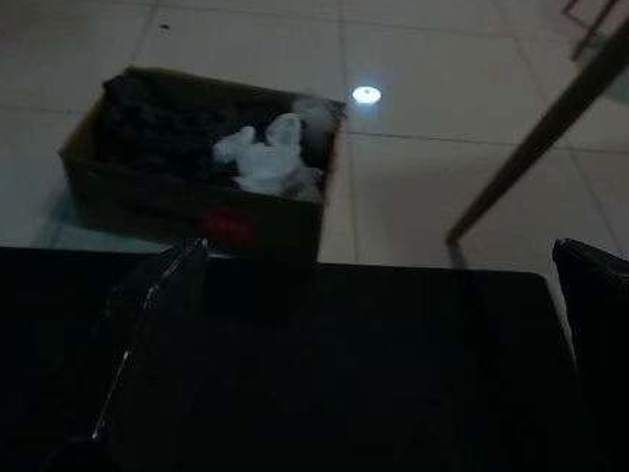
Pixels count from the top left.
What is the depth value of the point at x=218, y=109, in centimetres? 107.9 cm
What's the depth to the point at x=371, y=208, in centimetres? 121.2 cm
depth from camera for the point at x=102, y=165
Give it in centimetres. 97.5 cm
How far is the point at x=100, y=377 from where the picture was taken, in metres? 0.073 m
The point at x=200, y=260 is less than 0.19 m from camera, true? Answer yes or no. Yes
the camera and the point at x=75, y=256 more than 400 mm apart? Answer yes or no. Yes
